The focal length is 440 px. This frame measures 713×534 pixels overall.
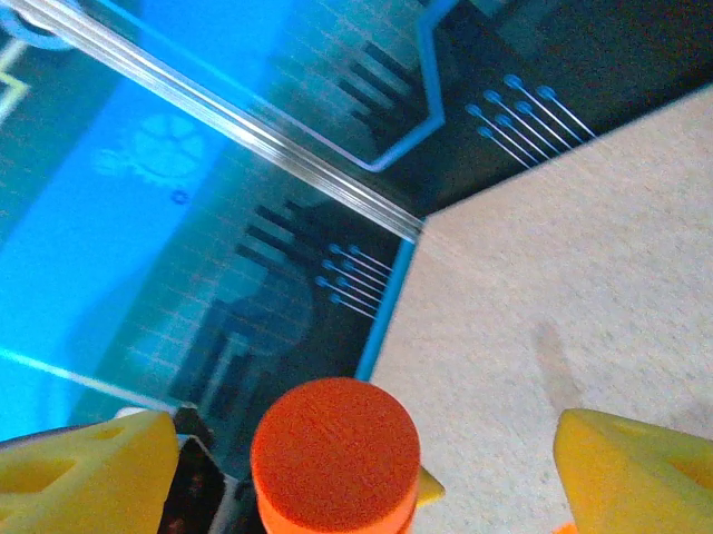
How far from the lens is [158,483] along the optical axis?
87mm

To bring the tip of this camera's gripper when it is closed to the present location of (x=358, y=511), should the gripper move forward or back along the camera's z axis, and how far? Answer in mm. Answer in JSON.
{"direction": "forward", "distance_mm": 22}

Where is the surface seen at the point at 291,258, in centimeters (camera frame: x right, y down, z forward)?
(-12.7, -2.4, 82.9)

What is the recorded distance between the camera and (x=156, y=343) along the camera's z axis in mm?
701

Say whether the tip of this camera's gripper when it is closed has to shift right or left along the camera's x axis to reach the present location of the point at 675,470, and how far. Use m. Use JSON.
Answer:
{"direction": "right", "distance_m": 0.047}

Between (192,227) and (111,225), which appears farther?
(192,227)

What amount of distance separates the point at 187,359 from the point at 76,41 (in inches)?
22.34

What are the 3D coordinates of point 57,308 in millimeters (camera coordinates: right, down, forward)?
(-453, 56, 650)

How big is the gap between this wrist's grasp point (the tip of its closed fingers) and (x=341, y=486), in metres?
0.04

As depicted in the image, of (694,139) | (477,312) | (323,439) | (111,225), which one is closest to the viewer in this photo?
(323,439)

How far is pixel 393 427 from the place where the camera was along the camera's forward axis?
136mm

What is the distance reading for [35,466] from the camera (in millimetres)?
70

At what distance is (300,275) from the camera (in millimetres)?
831

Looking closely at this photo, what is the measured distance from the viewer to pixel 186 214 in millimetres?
758

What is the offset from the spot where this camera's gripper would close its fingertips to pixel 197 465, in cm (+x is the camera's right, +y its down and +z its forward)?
(-6.5, 4.2, 7.8)

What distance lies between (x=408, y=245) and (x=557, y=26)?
53.2 centimetres

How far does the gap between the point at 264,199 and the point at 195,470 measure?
69.9cm

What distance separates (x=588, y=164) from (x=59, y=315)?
0.77 meters

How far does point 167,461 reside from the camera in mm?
90

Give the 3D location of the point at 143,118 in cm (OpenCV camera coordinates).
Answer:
(-37.6, -26.8, 75.7)

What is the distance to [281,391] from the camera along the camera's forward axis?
0.78 m

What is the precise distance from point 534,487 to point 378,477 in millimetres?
347

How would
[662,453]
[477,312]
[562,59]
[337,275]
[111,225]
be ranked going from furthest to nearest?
[337,275]
[111,225]
[477,312]
[562,59]
[662,453]

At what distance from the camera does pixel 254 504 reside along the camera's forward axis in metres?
0.20

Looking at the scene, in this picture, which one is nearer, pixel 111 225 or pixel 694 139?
pixel 694 139

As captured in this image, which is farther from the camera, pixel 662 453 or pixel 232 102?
pixel 232 102

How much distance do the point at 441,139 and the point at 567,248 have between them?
0.28 meters
